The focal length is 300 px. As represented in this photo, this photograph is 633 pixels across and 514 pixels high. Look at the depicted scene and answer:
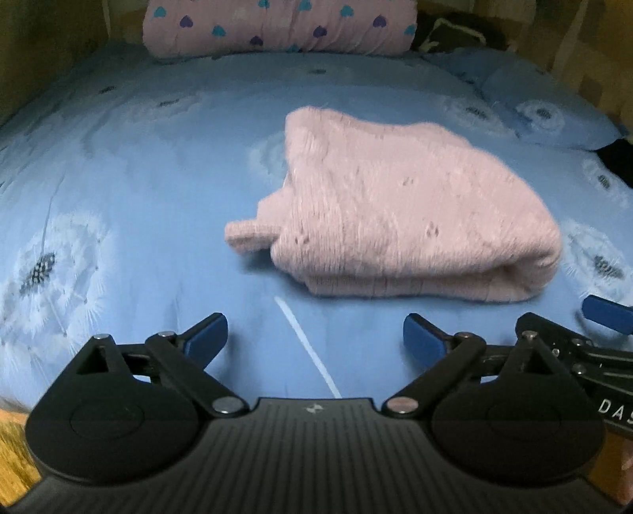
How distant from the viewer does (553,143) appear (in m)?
0.42

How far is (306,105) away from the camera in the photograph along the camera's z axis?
0.43 meters

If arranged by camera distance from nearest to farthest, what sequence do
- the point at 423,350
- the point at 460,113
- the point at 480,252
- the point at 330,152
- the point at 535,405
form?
the point at 535,405
the point at 423,350
the point at 480,252
the point at 330,152
the point at 460,113

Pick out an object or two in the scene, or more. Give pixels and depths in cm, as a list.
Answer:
- bed (118, 166): 30.9 cm
- pink knit sweater (395, 222): 16.0 cm

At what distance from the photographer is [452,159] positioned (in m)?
0.21

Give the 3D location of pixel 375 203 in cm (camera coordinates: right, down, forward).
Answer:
(3.3, -2.7, 17.2)

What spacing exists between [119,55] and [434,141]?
149.4 centimetres

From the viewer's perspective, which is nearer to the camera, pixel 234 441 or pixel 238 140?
pixel 234 441

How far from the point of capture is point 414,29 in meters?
0.69

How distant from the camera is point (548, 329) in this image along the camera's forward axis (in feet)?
0.38

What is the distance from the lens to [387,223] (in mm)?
159

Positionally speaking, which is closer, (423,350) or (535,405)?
(535,405)

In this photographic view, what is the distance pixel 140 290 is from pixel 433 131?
317 mm

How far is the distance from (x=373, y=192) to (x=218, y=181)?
170 mm

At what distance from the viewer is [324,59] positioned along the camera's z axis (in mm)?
718

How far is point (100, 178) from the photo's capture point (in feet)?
0.96

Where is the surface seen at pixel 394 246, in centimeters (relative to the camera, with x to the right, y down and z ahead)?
(4.1, -0.1, 15.6)
